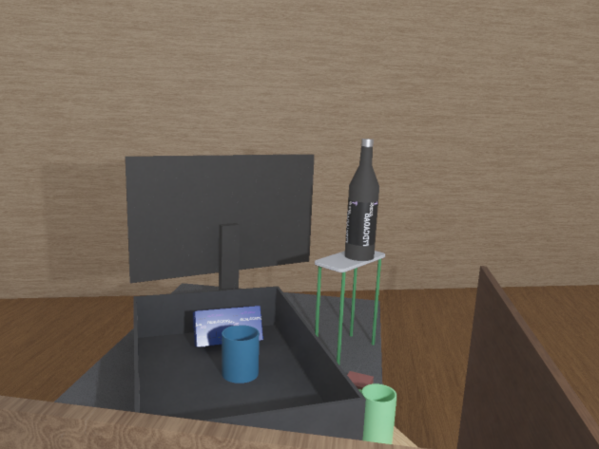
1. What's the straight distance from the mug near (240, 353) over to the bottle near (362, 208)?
Around 45cm.
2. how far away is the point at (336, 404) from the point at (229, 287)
Estimated: 71cm.
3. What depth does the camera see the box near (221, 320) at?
133cm.
